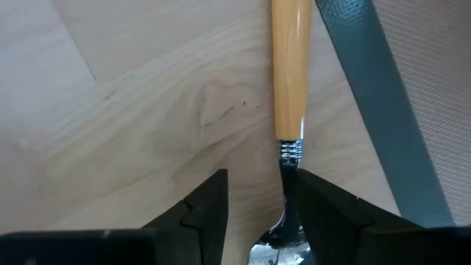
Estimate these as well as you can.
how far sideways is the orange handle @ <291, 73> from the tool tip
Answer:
Right by 11 millimeters.
